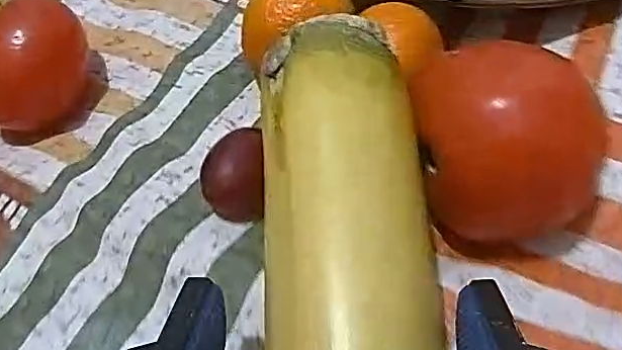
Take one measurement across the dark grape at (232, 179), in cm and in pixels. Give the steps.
Actual size ≈ 2.4 cm
Edges: (232, 130), (232, 223)
Apparent size = 223 - 130 = 93 px
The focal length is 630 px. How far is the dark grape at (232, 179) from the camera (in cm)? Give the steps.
Distance = focal length · actual size / apparent size = 630 · 2.4 / 93 = 16.3 cm
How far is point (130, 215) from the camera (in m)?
0.169
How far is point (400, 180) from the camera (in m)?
0.124
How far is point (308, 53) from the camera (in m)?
0.135
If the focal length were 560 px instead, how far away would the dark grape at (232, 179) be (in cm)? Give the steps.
Distance = focal length · actual size / apparent size = 560 · 2.4 / 93 = 14.5 cm
